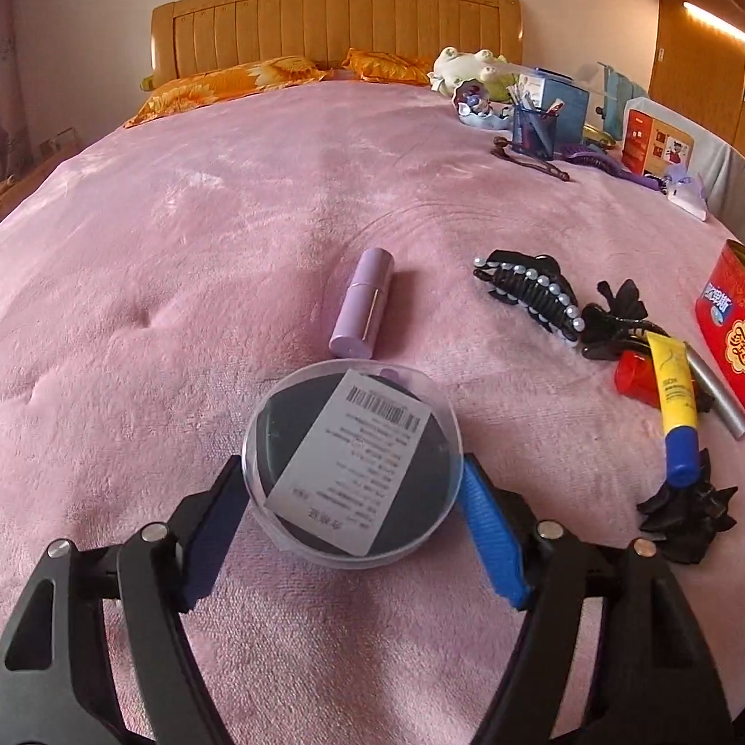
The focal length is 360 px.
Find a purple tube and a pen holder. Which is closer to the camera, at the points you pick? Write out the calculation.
Purple tube: pixel (366, 298), depth ≈ 18.4 cm
Pen holder: pixel (533, 128), depth ≈ 45.2 cm
Depths: 18.4 < 45.2
Closer: purple tube
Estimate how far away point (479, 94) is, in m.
0.606
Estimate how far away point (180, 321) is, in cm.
19.2
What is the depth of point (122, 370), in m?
0.168
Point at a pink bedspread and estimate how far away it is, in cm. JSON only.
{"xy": [79, 382], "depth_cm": 16.4}
